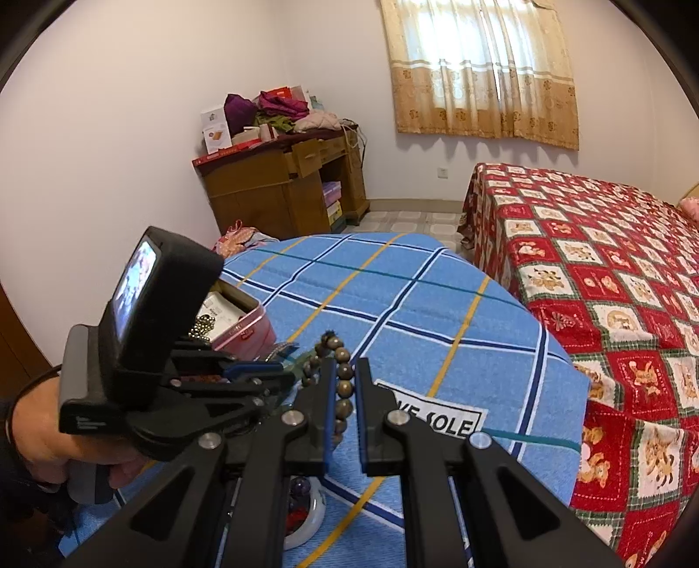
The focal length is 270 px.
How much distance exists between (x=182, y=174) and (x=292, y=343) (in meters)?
1.359

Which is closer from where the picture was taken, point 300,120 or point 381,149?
point 300,120

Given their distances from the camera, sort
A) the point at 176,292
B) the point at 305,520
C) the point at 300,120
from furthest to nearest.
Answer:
the point at 300,120 → the point at 305,520 → the point at 176,292

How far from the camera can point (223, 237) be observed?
119.7 centimetres

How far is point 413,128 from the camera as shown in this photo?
1.656 m

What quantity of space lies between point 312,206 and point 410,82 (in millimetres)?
1271

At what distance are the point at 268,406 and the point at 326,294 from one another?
0.184 m

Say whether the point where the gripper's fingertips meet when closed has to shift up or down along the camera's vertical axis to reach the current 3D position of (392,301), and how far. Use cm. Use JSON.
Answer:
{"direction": "up", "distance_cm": 3.3}

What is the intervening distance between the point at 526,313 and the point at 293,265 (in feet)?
1.033

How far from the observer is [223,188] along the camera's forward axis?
1259mm

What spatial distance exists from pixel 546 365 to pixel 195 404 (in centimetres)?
23.6

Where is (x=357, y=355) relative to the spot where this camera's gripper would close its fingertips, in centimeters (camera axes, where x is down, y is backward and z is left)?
(1.6, -11.3, -1.4)

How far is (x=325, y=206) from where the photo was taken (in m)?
1.469

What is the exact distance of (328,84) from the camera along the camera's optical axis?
1.650 m

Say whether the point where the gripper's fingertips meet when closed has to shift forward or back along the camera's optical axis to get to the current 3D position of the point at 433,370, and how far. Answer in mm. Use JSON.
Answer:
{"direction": "forward", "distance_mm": 76}

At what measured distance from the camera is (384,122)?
1.748m

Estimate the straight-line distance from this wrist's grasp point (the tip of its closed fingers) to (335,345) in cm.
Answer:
1.4

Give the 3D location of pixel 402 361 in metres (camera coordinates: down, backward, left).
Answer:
(0.055, -0.222, -0.052)

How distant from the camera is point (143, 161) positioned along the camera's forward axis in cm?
88.6

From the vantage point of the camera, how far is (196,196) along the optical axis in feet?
4.090

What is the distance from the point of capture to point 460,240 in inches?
64.22

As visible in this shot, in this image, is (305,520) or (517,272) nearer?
(305,520)

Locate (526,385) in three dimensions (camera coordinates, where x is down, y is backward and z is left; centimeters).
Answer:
(6.4, -15.3, -13.5)

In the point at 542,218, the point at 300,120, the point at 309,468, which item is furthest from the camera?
the point at 300,120

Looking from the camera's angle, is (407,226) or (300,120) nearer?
(300,120)

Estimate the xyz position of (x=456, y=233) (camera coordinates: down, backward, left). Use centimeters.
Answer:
(-44.8, -171.2, -80.2)

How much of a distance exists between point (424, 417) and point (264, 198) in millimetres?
1269
